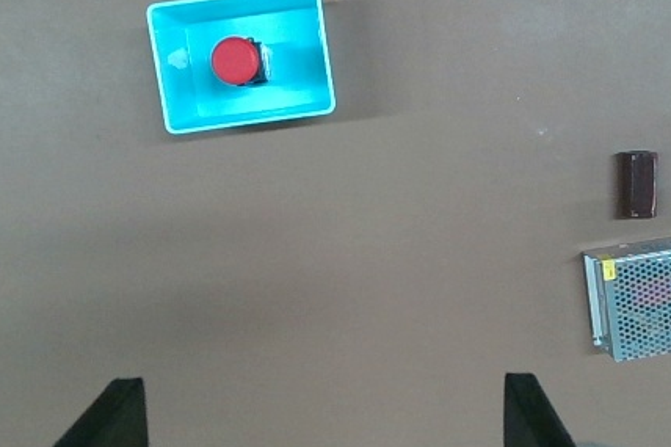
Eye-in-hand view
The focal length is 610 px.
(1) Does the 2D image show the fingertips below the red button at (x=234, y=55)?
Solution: Yes
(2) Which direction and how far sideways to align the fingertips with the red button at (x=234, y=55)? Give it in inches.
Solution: Left by 3.8 inches
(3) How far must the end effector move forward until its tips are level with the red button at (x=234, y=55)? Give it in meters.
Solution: Approximately 0.333 meters
